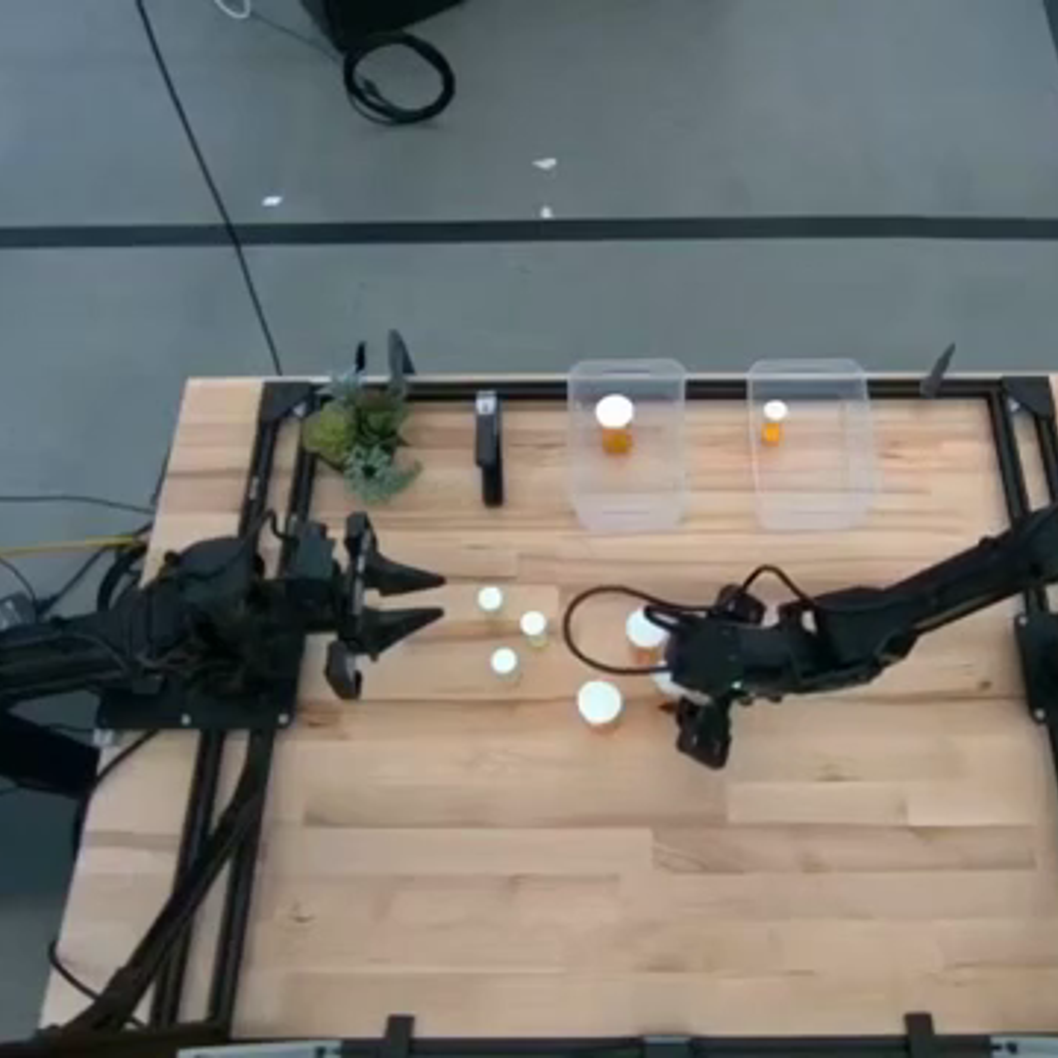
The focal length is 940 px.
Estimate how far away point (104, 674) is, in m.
0.904
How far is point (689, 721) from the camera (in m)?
0.893
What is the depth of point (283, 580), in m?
0.871
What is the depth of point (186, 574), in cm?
79.4
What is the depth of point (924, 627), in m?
0.768
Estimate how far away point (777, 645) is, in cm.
80.5
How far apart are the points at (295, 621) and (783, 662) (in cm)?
44.7
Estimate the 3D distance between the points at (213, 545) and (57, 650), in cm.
19.5
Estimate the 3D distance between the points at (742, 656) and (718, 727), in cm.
14.2
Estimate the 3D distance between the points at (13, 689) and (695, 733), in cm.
65.4
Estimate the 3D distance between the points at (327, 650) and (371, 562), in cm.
9.9
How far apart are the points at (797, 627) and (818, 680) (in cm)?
5.0
